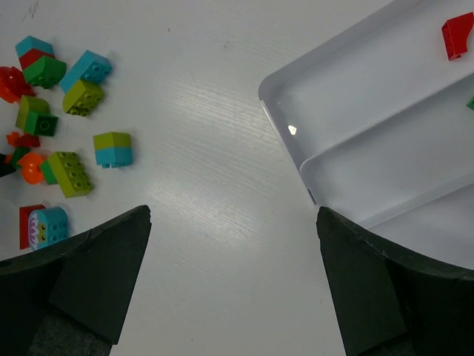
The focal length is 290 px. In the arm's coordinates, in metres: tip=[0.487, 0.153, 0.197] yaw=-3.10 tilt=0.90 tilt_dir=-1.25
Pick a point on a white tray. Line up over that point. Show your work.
White tray: at (381, 146)
Where the gripper would land: (293, 189)
Error right in the picture ≈ 0.087 m
Error up in the picture ≈ 0.044 m
Picture right, in the arm's axes = (cos(yaw), sin(yaw)) = (cos(-3.10), sin(-3.10)) = (-0.999, -0.042)
Picture up, in the arm's axes = (-sin(yaw), cos(yaw)) = (0.042, -0.999)
Move = error right · picture right + error up · picture up = 0.087 · (-0.999, -0.042) + 0.044 · (0.042, -0.999) = (-0.085, -0.048) m
Target = tip + move = (0.487, 0.153) + (-0.085, -0.048) = (0.402, 0.105) m
Distance to move = √((-0.085)² + (-0.048)²) = 0.098 m
Lined up to begin with (within 0.02 m)? 0.098 ≥ 0.02, so no
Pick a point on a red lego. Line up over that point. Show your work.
Red lego: at (456, 29)
Where the gripper would land: (293, 189)
Error right in the picture ≈ 0.144 m
Error up in the picture ≈ 0.143 m
Picture right, in the arm's axes = (cos(yaw), sin(yaw)) = (cos(-3.10), sin(-3.10)) = (-0.999, -0.042)
Picture up, in the arm's axes = (-sin(yaw), cos(yaw)) = (0.042, -0.999)
Move = error right · picture right + error up · picture up = 0.144 · (-0.999, -0.042) + 0.143 · (0.042, -0.999) = (-0.138, -0.149) m
Target = tip + move = (0.487, 0.153) + (-0.138, -0.149) = (0.349, 0.004) m
Distance to move = √((-0.138)² + (-0.149)²) = 0.203 m
Lined up to begin with (within 0.02 m)? 0.203 ≥ 0.02, so no
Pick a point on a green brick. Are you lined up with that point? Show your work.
Green brick: at (45, 73)
Where the gripper would land: (293, 189)
Error right in the picture ≈ -0.336 m
Error up in the picture ≈ 0.154 m
Picture right, in the arm's axes = (cos(yaw), sin(yaw)) = (cos(-3.10), sin(-3.10)) = (-0.999, -0.042)
Picture up, in the arm's axes = (-sin(yaw), cos(yaw)) = (0.042, -0.999)
Move = error right · picture right + error up · picture up = -0.336 · (-0.999, -0.042) + 0.154 · (0.042, -0.999) = (0.342, -0.140) m
Target = tip + move = (0.487, 0.153) + (0.342, -0.140) = (0.829, 0.013) m
Distance to move = √(0.342² + (-0.140)²) = 0.370 m
Lined up (within 0.02 m)? 0.370 ≥ 0.02, so no
